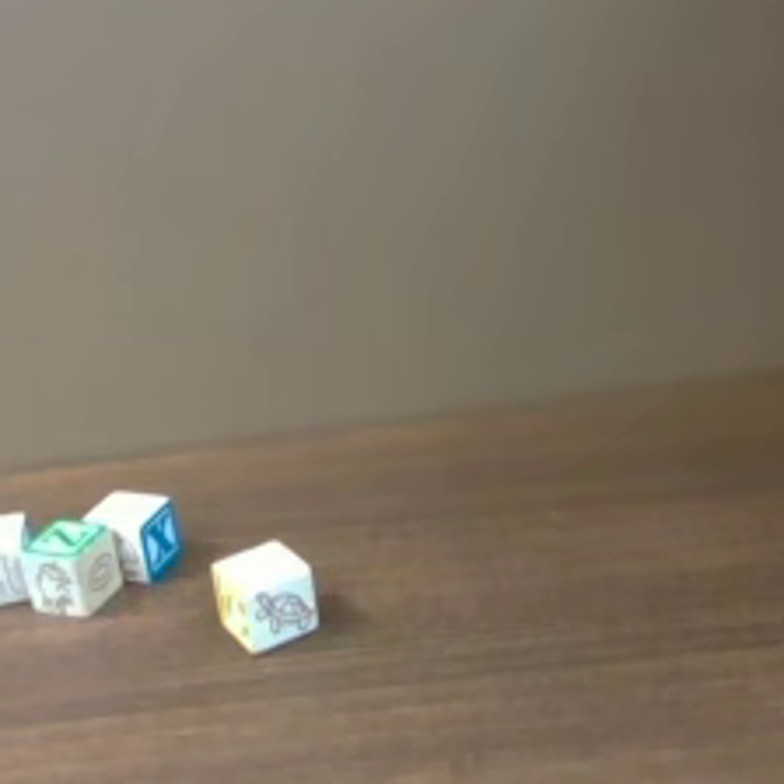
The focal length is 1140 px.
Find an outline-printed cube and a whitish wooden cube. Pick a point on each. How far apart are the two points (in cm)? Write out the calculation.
Outline-printed cube: at (71, 568), depth ≈ 48.2 cm
Whitish wooden cube: at (267, 589), depth ≈ 44.6 cm
Gap across the image ≈ 8.5 cm
Depth gap = 48.2 - 44.6 = 3.6 cm
Straight-line distance = √(gap across the image² + depth gap²) = √(8.5² + 3.6²) = 9.2 cm
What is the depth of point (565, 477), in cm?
55.7
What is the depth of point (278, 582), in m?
0.447
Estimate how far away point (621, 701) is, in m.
0.401
